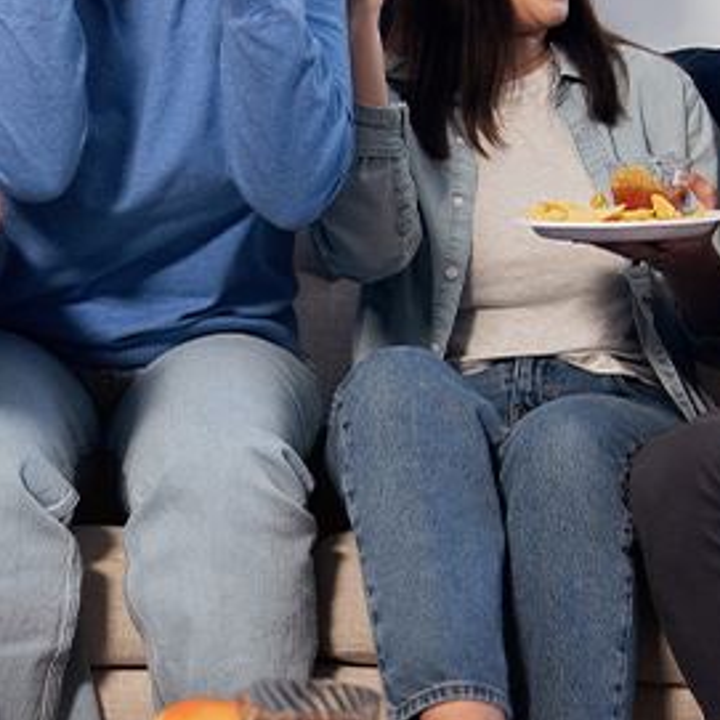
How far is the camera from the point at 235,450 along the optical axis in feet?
8.18

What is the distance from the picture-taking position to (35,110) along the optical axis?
256 cm

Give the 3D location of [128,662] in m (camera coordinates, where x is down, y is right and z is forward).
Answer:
(0.32, -0.24, 2.60)

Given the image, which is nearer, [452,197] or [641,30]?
[452,197]

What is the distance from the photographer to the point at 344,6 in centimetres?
276

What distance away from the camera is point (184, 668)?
2.45m

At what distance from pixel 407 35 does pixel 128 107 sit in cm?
43

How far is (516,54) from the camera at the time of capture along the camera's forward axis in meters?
2.99

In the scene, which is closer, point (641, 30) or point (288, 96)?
point (288, 96)

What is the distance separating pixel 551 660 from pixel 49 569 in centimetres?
52

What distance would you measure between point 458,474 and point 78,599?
0.41 metres

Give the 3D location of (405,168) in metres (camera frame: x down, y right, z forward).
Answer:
(-0.21, 0.05, 2.76)

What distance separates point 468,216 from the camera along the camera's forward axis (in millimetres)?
2855

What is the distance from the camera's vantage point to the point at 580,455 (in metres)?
2.54

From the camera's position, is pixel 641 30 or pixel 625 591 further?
pixel 641 30

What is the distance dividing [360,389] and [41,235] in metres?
0.39

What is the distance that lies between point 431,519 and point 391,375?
0.19 m

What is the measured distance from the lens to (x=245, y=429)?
2519 millimetres

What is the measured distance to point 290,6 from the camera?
259 cm

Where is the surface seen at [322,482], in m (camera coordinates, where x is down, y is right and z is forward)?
(0.14, -0.04, 2.75)

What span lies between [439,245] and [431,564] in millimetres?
505
